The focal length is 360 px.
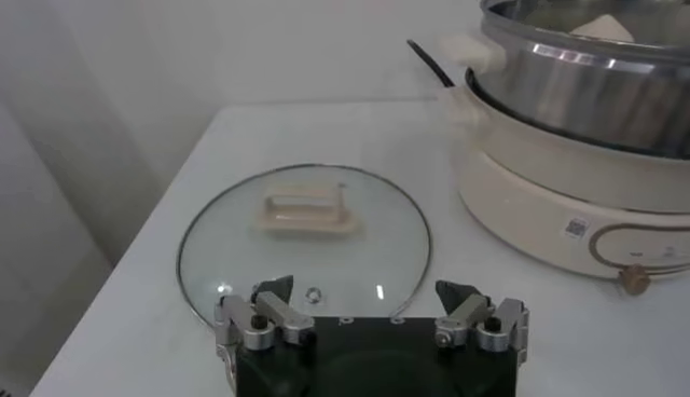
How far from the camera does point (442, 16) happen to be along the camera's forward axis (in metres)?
0.593

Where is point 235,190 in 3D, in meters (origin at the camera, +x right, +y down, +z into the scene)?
(-0.150, -0.013, 0.478)

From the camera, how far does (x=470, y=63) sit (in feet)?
1.024

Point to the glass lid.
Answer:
(304, 231)

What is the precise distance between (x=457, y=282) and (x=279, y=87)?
0.491 metres

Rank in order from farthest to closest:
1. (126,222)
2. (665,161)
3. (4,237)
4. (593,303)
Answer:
(126,222)
(4,237)
(593,303)
(665,161)

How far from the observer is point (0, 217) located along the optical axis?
56.1cm

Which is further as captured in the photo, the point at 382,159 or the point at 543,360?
the point at 382,159

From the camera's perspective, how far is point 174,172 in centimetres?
77.9

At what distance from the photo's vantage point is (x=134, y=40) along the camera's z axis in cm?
61.6

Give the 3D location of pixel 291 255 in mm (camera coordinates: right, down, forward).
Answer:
(-60, 60, 384)

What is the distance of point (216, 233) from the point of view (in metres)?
0.416

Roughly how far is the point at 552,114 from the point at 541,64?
0.041 m

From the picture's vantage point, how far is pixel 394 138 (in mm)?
577

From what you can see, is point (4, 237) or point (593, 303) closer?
point (593, 303)

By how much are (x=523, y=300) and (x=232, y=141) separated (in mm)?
476

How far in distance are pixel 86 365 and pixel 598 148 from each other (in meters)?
0.458

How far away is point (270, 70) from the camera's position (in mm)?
650
